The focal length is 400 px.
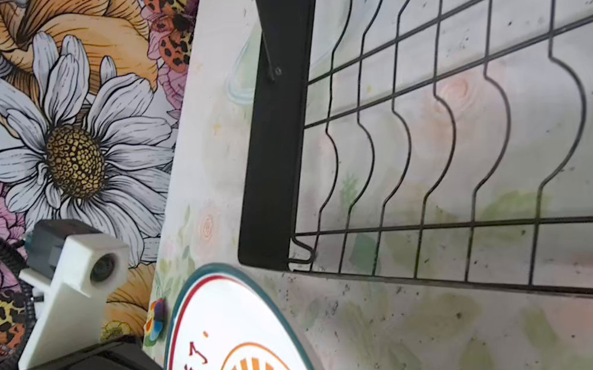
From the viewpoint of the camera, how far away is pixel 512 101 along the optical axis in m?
0.22

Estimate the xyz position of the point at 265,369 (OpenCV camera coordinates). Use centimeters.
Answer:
(-1.4, 7.9, 17.2)

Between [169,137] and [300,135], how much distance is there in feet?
1.52

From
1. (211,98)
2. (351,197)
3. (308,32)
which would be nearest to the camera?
(351,197)

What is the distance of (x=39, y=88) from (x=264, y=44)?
469 millimetres

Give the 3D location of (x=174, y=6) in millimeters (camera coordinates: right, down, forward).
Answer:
(-197, -270, 768)

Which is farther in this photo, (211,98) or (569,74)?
(211,98)

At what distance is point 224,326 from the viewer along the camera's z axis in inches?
7.83

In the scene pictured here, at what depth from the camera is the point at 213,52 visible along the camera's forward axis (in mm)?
646

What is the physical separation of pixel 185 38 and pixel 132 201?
0.28 meters

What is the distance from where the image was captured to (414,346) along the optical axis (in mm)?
254

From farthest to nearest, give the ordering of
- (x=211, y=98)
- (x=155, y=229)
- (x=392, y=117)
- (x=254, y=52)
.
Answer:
(x=155, y=229)
(x=211, y=98)
(x=254, y=52)
(x=392, y=117)

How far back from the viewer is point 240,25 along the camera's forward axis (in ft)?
1.92

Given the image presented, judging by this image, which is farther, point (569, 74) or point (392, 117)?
point (392, 117)

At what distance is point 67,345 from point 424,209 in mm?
250

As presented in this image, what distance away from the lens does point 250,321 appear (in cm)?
17.7

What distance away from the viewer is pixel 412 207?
27.8cm

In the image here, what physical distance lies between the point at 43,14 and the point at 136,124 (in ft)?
0.56

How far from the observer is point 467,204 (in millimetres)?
243

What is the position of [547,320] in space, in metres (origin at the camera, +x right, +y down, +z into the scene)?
(0.135, 0.067, 0.191)

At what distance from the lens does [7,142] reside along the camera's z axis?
646 mm

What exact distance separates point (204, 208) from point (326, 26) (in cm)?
30.3

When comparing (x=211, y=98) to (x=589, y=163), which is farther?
(x=211, y=98)
